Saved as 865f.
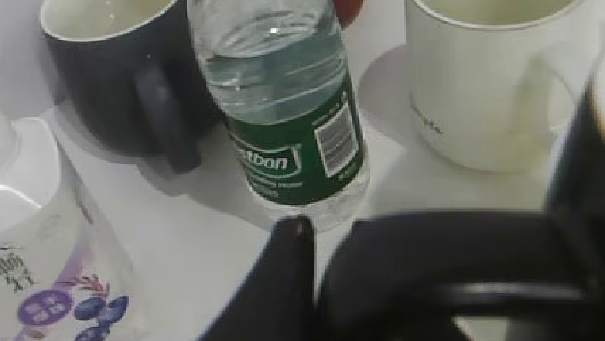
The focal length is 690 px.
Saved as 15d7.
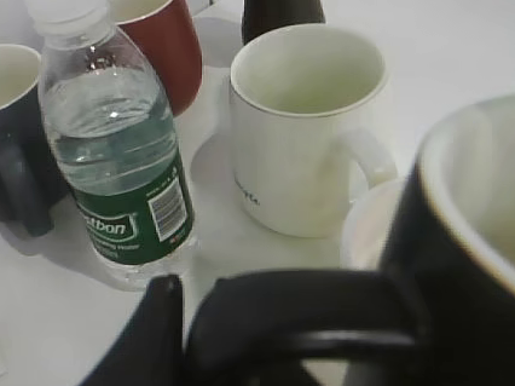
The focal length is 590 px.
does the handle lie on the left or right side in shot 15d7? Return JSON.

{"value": "left"}

